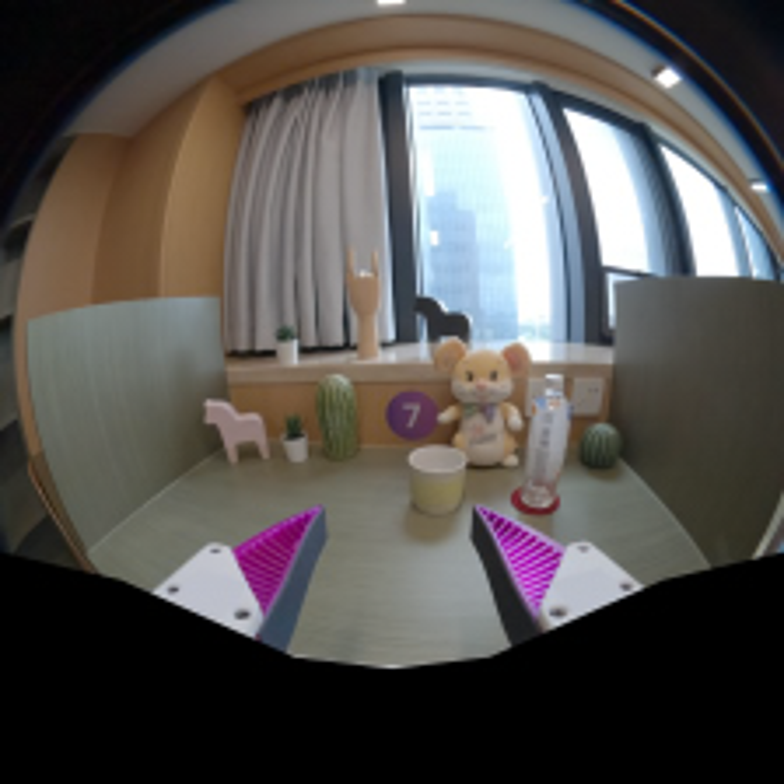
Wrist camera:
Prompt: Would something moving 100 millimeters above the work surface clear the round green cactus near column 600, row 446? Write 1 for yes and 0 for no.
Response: 1

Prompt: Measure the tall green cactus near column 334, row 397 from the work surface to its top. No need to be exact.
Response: 173 millimeters.

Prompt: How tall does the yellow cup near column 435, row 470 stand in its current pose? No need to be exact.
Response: 86 millimeters.

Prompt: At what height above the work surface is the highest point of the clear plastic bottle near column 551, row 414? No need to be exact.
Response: 208 millimeters.

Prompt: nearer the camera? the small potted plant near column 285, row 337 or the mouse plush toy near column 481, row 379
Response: The mouse plush toy.

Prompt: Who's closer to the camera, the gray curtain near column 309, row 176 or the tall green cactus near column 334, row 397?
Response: The tall green cactus.

